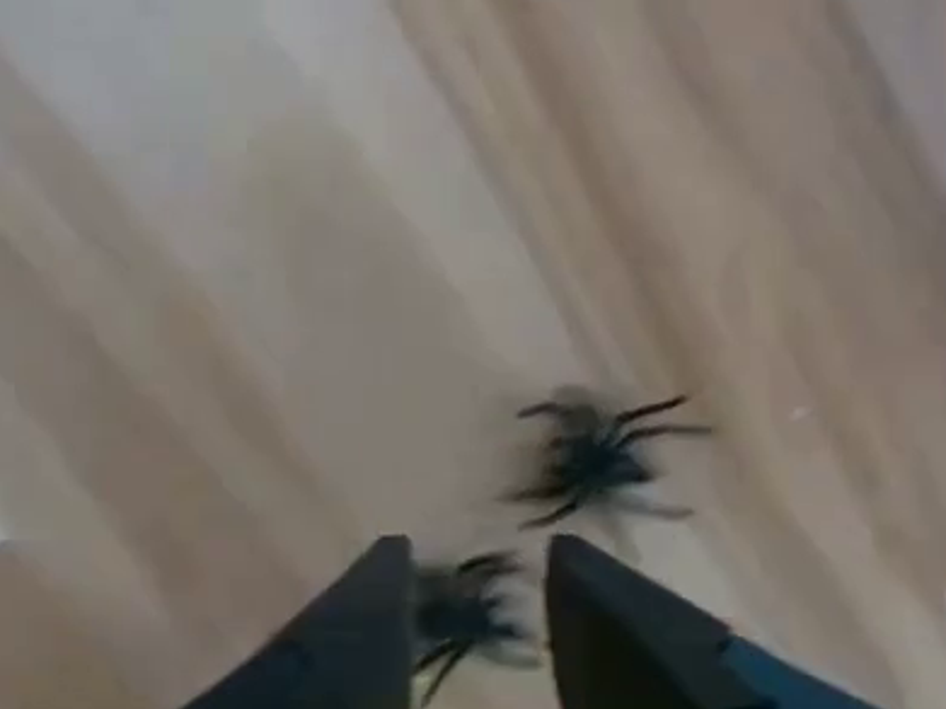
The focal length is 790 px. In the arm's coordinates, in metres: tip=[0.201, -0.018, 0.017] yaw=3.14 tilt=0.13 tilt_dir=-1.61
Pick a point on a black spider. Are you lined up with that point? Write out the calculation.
Black spider: pixel (591, 465)
Spot straight below the gripper: (476, 498)
Gap right in the image ≈ 0.020 m
Gap up in the image ≈ 0.006 m
Image right, in the arm's axes = (cos(yaw), sin(yaw)) = (cos(3.14), sin(3.14)) = (-1.000, 0.002)
Image up, in the arm's axes = (-sin(yaw), cos(yaw)) = (-0.002, -1.000)
Move = gap right × image right + gap up × image up = 0.020 × (-1.000, 0.002) + 0.006 × (-0.002, -1.000) = (-0.020, -0.006) m
New position = tip + move = (0.201, -0.018) + (-0.020, -0.006) = (0.181, -0.024) m
Length of the move = √((-0.020)² + (-0.006)²) = 0.021 m
Lined up (within 0.02 m)? 0.021 ≥ 0.02, so no
